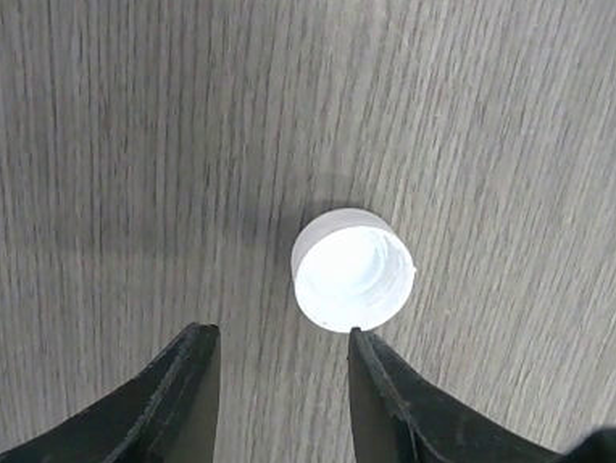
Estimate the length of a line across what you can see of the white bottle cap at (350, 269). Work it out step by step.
True size ≈ 3.0 cm
Endpoints: (295, 288), (406, 251)
Apparent size = √((406 − 295)² + (288 − 251)²) = 117 px
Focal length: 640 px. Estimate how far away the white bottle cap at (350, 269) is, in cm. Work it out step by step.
Depth = focal length × true size ÷ apparent size = 640 × 3.0 ÷ 117 = 16.4 cm
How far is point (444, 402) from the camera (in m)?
0.096
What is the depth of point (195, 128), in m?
0.154
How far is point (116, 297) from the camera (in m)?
0.173
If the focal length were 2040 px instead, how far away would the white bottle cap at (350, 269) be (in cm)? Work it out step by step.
Depth = focal length × true size ÷ apparent size = 2040 × 3.0 ÷ 117 = 52.3 cm
